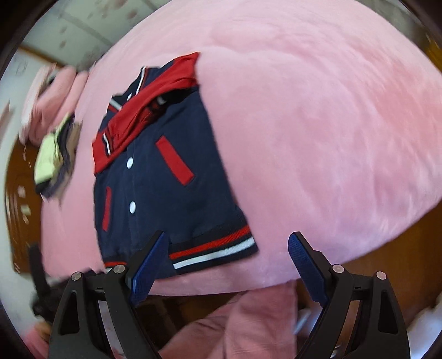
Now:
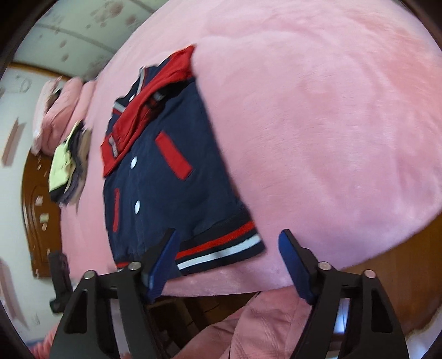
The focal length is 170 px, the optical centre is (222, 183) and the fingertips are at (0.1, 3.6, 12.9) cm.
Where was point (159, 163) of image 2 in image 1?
[160, 167]
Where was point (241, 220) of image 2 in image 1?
[238, 225]
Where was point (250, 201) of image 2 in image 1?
[247, 208]
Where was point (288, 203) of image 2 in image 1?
[280, 212]
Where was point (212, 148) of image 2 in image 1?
[215, 159]
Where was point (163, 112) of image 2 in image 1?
[164, 117]
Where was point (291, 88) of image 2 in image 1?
[290, 111]
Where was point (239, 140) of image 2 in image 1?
[241, 154]
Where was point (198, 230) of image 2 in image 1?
[197, 232]
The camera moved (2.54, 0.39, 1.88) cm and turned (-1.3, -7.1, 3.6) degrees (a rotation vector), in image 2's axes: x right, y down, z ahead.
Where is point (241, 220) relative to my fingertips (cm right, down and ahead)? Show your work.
In image 1: (238, 225)
Lens distortion: small
Without the rotation = (238, 225) rotated by (1.3, 7.1, -3.6) degrees = (262, 220)
Parallax in x = 262 - 241 = 21 px
Pixels from centre = 262 - 222 = 40 px
Depth = (focal length · move right - pixels from centre · move ahead) / parallax = (170 · 2.54 - 40 · 1.88) / 21 = (431.8 - 75.2) / 21 = 356.6 / 21 = 17.0 cm
Right of the camera = (x - centre x) · depth / focal length = (241 - 222) · 17.0 / 170 = 1.9 cm
Down from the camera = (y - centre y) · depth / focal length = (220 - 183) · 17.0 / 170 = 3.7 cm
Offset = (right, down, depth) - fingertips = (1.9, 3.7, 17.0) - (0.1, 3.6, 12.9) = (1.8, 0.1, 4.1) cm
Would closing now pinch that exact spot? no
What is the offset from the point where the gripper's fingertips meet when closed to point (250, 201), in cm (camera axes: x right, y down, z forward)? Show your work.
In image 1: (247, 208)
Lens distortion: small
Without the rotation = (247, 208) rotated by (1.3, 7.1, -3.6) degrees = (270, 202)
Parallax in x = 270 - 250 = 20 px
Pixels from centre = 270 - 222 = 48 px
Depth = (focal length · move right - pixels from centre · move ahead) / parallax = (170 · 2.54 - 48 · 1.88) / 20 = (431.8 - 90.24) / 20 = 341.56 / 20 = 17.1 cm
Right of the camera = (x - centre x) · depth / focal length = (250 - 222) · 17.1 / 170 = 2.8 cm
Down from the camera = (y - centre y) · depth / focal length = (201 - 183) · 17.1 / 170 = 1.8 cm
Offset = (right, down, depth) - fingertips = (2.8, 1.8, 17.1) - (0.1, 3.6, 12.9) = (2.7, -1.8, 4.2) cm
Would closing now pinch that exact spot? no
